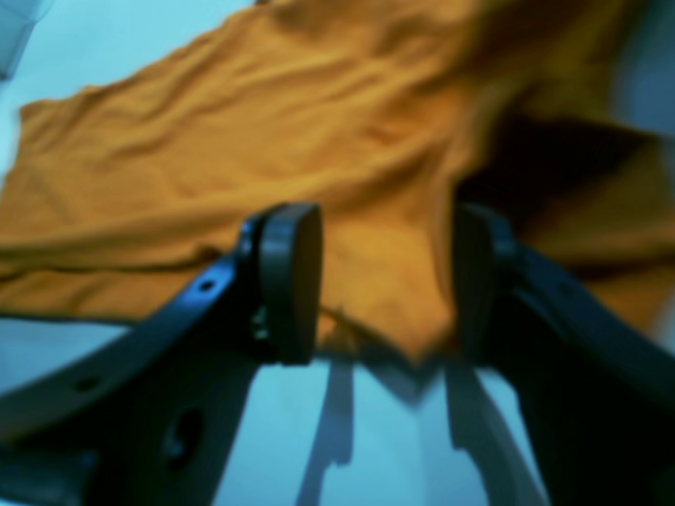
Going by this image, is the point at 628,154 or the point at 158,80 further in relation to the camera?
the point at 158,80

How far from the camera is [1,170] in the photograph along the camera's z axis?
497 mm

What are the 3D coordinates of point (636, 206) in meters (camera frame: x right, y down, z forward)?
(0.101, -0.016, 0.118)

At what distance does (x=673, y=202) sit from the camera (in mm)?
120

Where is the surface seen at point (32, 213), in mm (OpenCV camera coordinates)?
(-292, -38, 407)

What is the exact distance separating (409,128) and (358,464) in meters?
0.159

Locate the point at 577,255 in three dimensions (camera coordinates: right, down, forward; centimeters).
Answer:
(8.0, 0.1, 11.9)

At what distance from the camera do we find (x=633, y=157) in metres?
0.126

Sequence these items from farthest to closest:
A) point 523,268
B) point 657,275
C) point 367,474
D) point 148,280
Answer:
1. point 148,280
2. point 367,474
3. point 657,275
4. point 523,268

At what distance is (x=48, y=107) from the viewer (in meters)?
0.440

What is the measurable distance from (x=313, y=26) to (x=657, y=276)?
22.9 cm

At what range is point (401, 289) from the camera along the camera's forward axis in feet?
0.565

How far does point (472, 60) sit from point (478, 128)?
55 millimetres

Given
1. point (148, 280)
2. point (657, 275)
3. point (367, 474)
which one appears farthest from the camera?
point (148, 280)

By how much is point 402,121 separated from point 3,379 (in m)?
0.405

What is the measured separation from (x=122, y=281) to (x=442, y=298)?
0.768ft

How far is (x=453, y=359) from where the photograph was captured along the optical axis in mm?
155

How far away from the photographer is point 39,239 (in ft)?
1.113

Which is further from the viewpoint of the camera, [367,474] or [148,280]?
[148,280]

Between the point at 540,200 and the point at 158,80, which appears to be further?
the point at 158,80

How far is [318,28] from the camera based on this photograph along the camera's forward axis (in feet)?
0.786

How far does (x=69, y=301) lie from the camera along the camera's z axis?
1.039 feet

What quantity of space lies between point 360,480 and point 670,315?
0.448ft
